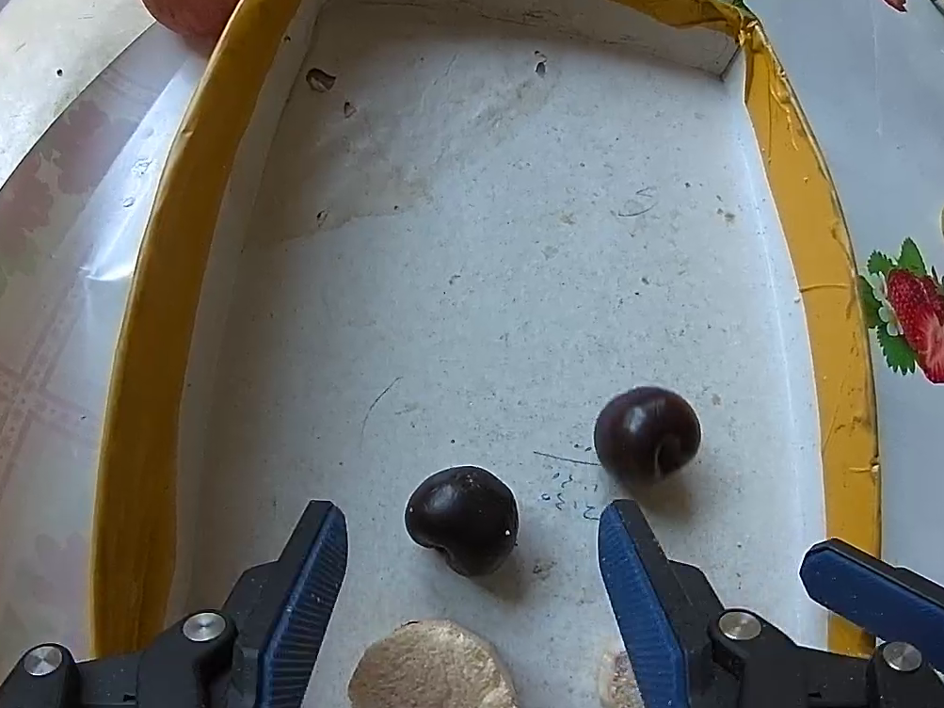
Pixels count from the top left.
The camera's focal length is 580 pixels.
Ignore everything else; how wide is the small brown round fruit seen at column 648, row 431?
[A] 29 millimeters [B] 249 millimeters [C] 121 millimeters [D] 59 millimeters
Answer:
[A]
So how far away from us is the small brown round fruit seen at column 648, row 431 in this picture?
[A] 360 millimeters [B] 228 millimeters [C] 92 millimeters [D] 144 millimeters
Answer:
[D]
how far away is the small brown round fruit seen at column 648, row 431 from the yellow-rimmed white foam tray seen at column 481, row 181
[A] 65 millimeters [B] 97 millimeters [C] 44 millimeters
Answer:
[B]
